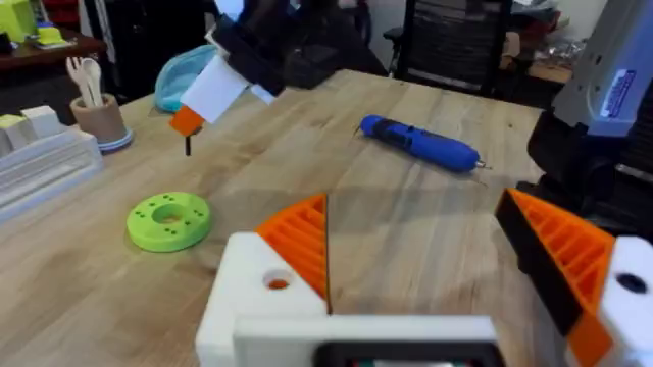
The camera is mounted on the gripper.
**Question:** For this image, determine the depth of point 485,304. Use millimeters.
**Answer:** Point 485,304 sits about 372 mm away.

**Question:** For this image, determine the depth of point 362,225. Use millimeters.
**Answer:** Point 362,225 sits about 460 mm away.

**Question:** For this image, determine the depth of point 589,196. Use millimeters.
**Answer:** Point 589,196 sits about 394 mm away.

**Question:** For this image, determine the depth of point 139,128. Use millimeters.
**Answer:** Point 139,128 sits about 623 mm away.

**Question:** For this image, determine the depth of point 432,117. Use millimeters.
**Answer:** Point 432,117 sits about 769 mm away.

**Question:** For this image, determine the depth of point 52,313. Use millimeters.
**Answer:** Point 52,313 sits about 326 mm away.

